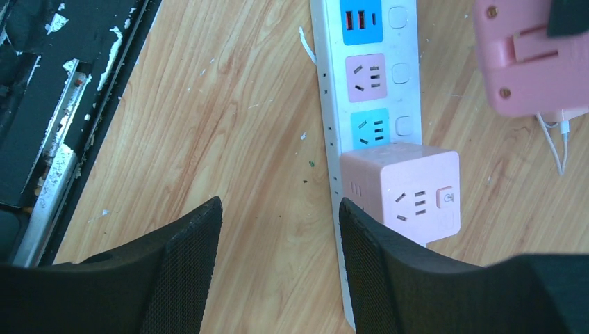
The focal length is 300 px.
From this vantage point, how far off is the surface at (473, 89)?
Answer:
29.6 centimetres
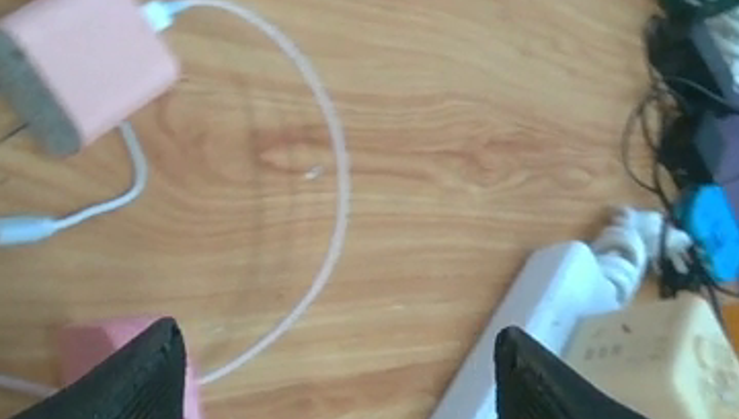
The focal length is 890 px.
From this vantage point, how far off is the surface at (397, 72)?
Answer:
40.5 centimetres
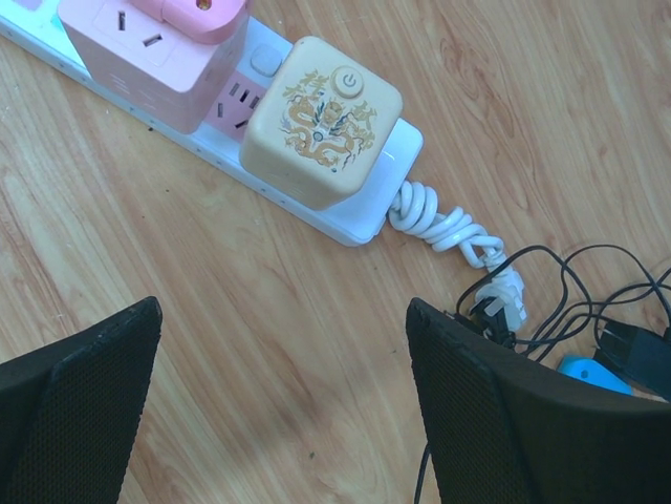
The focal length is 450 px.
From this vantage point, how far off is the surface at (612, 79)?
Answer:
35.5 centimetres
